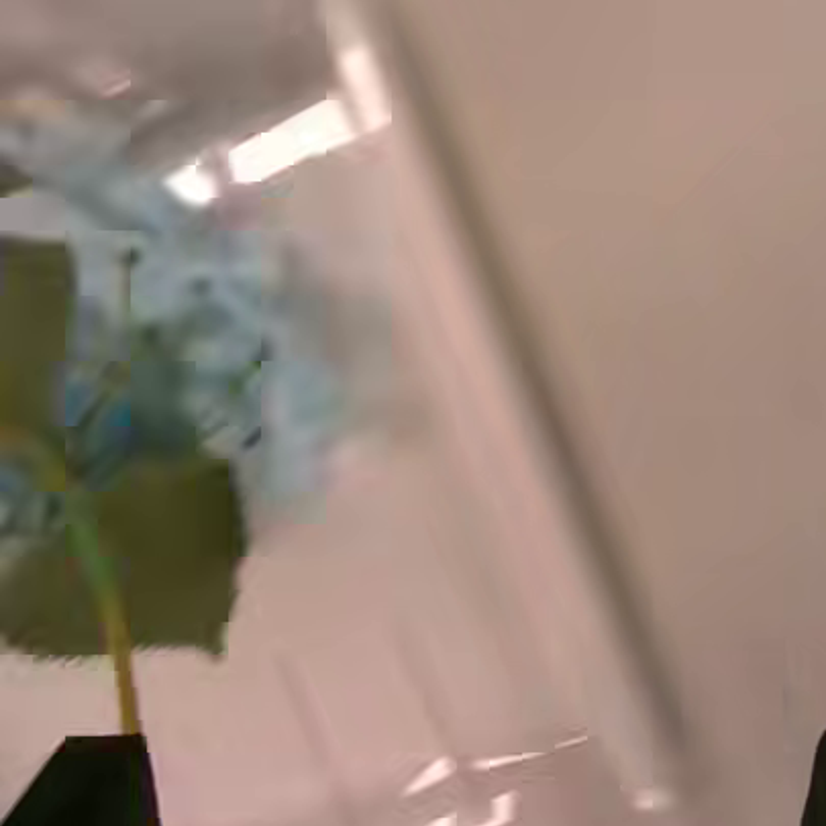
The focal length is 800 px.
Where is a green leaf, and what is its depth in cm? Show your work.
Location: (35, 290)
Edge pixels: (36, 243), (36, 431)
Size in the image = 431 − 243 = 188 px
Actual size ≈ 6.9 cm
Distance = focal length × actual size / size in the image = 800 × 6.9 / 188 = 29.4 cm
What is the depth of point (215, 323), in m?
0.291
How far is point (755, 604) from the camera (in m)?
0.286
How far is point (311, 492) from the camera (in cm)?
29.2
